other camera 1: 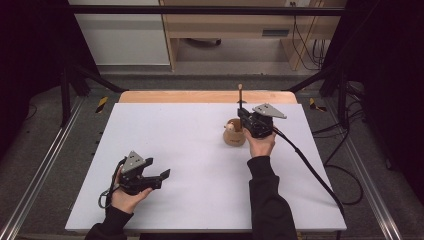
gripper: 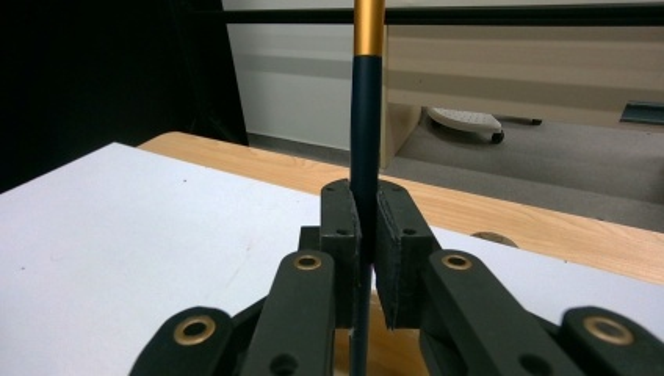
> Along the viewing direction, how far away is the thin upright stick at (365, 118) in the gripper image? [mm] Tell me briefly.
Close to 90 millimetres.
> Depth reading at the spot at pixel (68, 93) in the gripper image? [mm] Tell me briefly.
Around 972 millimetres.
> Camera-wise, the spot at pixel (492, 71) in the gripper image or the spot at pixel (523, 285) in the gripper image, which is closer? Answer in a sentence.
It's the spot at pixel (523, 285) in the gripper image.
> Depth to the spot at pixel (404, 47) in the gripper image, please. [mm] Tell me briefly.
Somewhere near 1282 millimetres.
